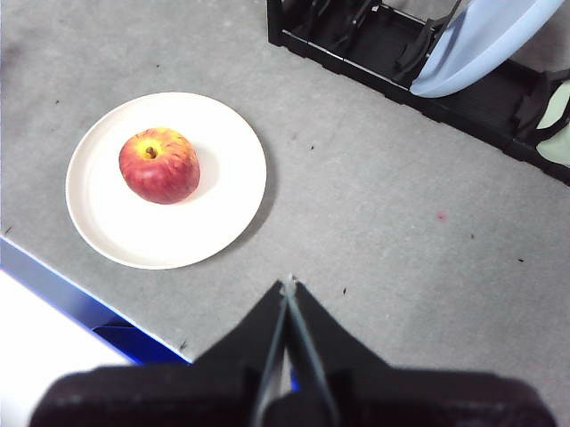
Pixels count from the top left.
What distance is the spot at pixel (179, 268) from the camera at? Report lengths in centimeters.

40 cm

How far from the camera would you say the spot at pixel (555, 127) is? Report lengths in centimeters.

42 cm

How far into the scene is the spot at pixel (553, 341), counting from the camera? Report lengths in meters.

0.39 m

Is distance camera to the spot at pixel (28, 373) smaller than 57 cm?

yep

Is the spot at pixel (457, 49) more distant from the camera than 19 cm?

yep

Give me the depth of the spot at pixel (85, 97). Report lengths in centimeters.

47 cm

